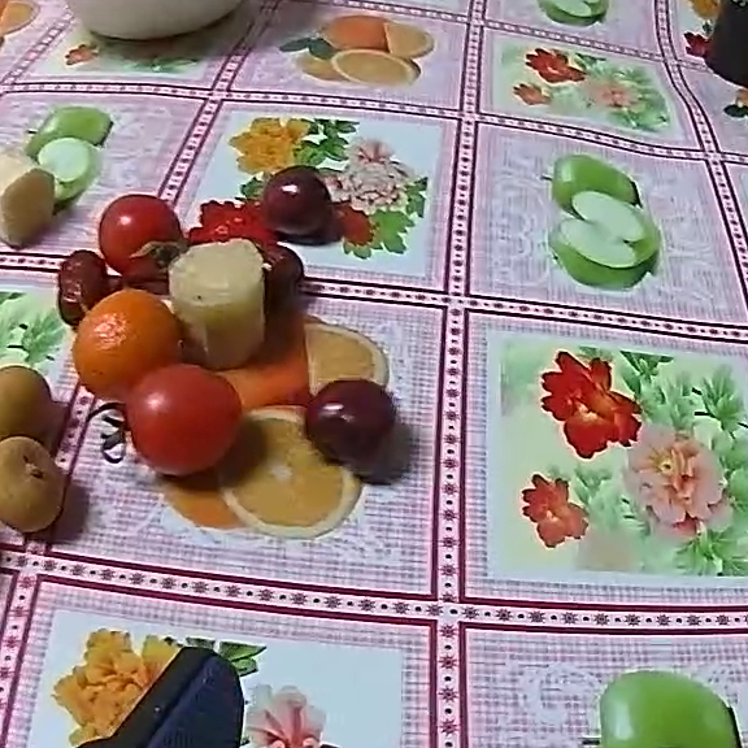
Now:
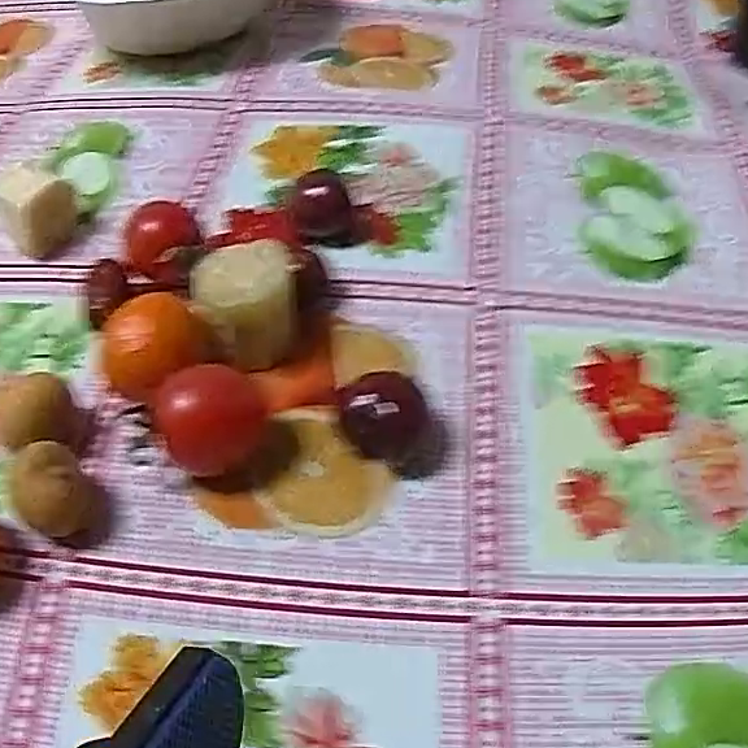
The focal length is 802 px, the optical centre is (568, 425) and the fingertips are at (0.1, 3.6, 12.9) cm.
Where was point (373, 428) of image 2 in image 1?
[342, 435]
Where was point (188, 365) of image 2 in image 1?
[163, 365]
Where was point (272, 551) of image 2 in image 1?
[240, 550]
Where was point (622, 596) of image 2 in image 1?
[580, 603]
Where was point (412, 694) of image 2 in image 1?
[375, 694]
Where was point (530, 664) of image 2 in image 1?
[489, 668]
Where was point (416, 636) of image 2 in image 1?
[379, 638]
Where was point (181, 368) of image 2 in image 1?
[155, 367]
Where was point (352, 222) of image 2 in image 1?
[326, 220]
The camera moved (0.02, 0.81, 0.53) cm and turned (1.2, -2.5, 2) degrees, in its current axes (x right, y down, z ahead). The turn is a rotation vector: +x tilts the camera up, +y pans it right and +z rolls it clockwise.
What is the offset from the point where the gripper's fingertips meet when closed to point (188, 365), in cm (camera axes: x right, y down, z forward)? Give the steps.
In image 1: (163, 365)
Lens distortion: large, but it mostly cancels out here
Without the rotation = (163, 365) rotated by (-1.2, 2.5, -2) degrees = (205, 396)
Parallax in y = 396 − 365 = 31 px
Pixels from centre = 396 − 425 = -29 px
Depth = (focal length × move down − pixels from centre × move ahead) ÷ parallax = (802 × 0.81 − (-29) × 0.53) ÷ 31 = (649.62 − (-15.37)) ÷ 31 = 664.99 ÷ 31 = 21.5 cm
Right of the camera ≈ -11.1 cm
Down from the camera ≈ -1.7 cm
From the fingertips = (right, down, depth) − fingertips = (-11.1, -1.7, 21.5) − (0.1, 3.6, 12.9) = (-11.2, -5.3, 8.6) cm
Between the fingers? no
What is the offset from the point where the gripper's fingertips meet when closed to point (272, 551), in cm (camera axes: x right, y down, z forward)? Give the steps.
In image 1: (240, 550)
Lens distortion: too large to triangulate
Depth by eye ≈ 21.0 cm
Right of the camera ≈ -8.2 cm
Down from the camera ≈ 3.5 cm
From the fingertips = (right, down, depth) − fingertips = (-8.2, 3.5, 21.0) − (0.1, 3.6, 12.9) = (-8.3, -0.1, 8.1) cm
Between the fingers? no
